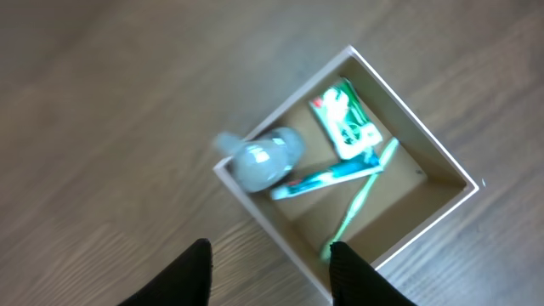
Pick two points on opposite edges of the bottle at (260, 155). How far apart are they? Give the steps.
True span ≈ 4.3 cm
Edge pixels: (259, 137), (263, 188)
Apparent span = √((263 - 259)² + (188 - 137)²) = 51 px
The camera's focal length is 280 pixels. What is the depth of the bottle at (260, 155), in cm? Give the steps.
Depth = focal length · true span / apparent span = 280 · 4.3 / 51 = 23.6 cm
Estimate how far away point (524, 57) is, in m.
0.35
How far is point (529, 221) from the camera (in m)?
0.36
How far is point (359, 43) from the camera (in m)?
0.37
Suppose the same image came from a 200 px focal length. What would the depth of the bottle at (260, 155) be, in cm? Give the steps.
Depth = focal length · true span / apparent span = 200 · 4.3 / 51 = 16.9 cm
